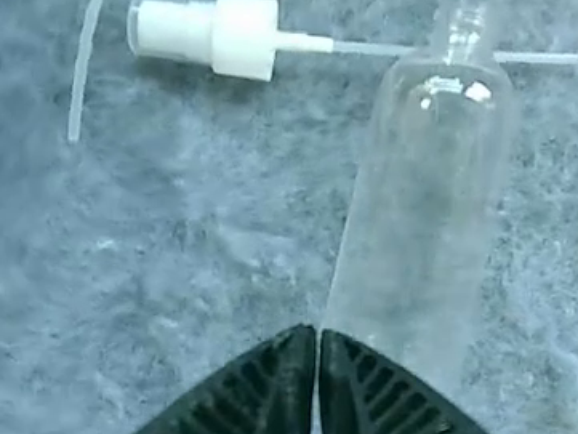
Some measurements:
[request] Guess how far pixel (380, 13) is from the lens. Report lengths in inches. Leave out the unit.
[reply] 8.9
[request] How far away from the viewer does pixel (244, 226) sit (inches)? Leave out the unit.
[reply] 8.9
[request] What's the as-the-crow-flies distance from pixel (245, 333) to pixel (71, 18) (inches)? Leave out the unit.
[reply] 4.3
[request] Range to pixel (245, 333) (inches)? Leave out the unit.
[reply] 8.9
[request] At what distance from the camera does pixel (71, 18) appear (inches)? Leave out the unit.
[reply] 8.9
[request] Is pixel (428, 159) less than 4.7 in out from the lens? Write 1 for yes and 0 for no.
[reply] 0
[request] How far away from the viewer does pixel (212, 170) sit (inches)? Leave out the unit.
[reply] 8.9
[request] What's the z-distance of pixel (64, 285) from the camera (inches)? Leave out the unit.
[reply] 8.9
